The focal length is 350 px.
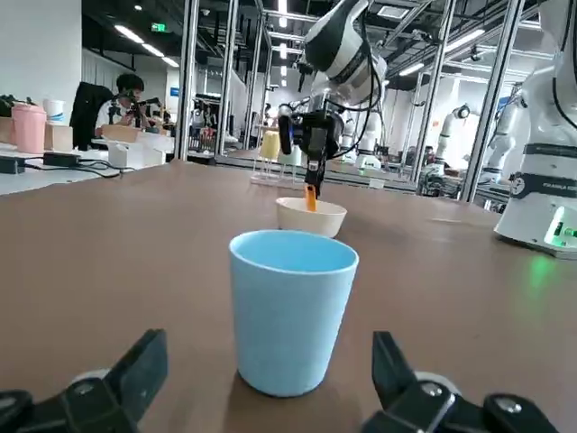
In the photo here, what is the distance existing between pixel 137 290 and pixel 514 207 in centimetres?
75.4

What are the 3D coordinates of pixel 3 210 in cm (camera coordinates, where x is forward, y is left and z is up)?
(48.1, 39.8, 1.5)

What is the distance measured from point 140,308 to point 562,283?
55.9 cm

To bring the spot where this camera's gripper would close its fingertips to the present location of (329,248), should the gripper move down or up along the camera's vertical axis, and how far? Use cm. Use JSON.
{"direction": "up", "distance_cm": 3.3}

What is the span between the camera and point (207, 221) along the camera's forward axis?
577 mm

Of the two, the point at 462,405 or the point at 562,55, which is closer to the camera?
the point at 462,405

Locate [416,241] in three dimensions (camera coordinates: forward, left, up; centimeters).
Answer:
(63.1, -22.9, -3.6)

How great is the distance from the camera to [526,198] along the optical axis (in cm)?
71.3

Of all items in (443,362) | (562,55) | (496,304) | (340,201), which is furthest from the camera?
(340,201)

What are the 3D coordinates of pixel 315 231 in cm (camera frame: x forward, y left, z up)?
(54.7, -4.0, -1.5)

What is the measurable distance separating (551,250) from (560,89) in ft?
1.00

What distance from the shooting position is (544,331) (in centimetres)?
34.1

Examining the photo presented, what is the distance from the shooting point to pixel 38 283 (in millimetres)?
298

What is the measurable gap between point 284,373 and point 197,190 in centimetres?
68.6

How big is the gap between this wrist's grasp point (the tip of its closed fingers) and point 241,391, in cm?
7.6

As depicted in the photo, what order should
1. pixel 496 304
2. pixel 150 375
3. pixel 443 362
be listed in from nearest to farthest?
pixel 150 375 → pixel 443 362 → pixel 496 304

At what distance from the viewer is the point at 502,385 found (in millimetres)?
248

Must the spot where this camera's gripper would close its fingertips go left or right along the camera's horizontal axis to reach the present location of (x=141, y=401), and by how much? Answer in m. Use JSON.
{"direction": "left", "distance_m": 0.043}

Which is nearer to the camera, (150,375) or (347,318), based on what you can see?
(150,375)

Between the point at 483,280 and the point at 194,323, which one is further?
the point at 483,280

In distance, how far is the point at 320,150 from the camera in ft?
2.07

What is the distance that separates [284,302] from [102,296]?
0.19m

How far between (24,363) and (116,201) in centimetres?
46.1

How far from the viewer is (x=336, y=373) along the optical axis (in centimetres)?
23.6

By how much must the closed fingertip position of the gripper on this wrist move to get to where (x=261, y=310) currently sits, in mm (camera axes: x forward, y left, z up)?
(35, 8, 2)

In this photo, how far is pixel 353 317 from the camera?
1.042 ft

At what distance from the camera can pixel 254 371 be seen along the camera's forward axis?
0.675 feet
